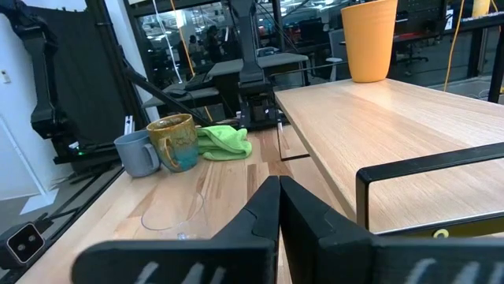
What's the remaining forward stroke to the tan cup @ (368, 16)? 35.1 cm
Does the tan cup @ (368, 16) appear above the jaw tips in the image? yes
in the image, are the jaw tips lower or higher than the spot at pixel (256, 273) higher
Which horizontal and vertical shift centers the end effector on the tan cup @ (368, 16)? 16.3 cm to the right, then 9.9 cm up
